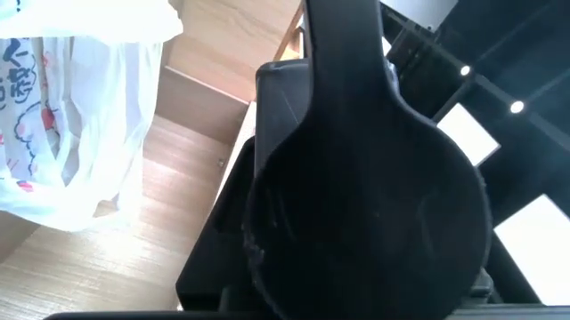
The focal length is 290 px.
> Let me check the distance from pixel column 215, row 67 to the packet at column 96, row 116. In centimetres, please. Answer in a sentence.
Measured point to point, pixel column 215, row 67 and the packet at column 96, row 116 are 36.7 cm apart.
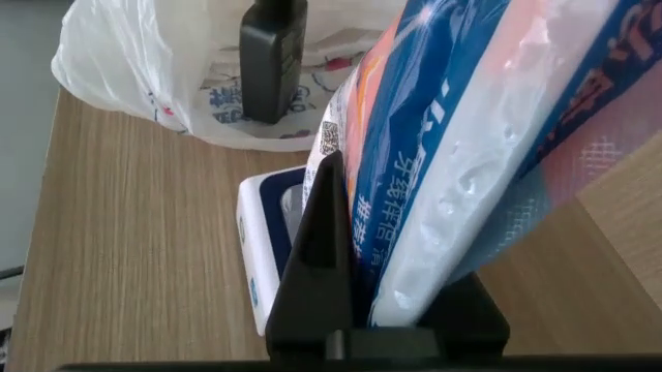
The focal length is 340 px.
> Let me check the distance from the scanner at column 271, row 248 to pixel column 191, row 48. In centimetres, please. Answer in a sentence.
Measured point to point, the scanner at column 271, row 248 and pixel column 191, row 48 are 17.9 cm apart.
